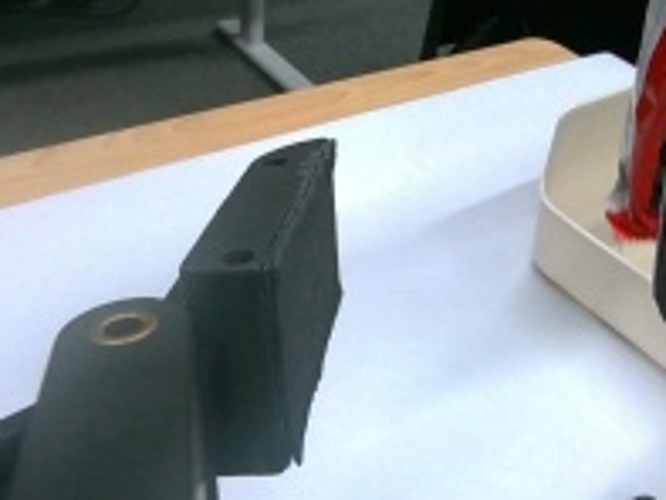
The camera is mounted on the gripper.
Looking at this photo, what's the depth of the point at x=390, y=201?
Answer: Roughly 17.6 in
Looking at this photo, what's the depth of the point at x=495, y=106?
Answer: Roughly 21.6 in
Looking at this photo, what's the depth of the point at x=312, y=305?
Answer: Roughly 3.7 in
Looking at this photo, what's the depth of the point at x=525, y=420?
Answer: Roughly 12.9 in
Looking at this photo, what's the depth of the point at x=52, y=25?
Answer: Roughly 80.3 in
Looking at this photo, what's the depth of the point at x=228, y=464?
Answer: Roughly 3.4 in
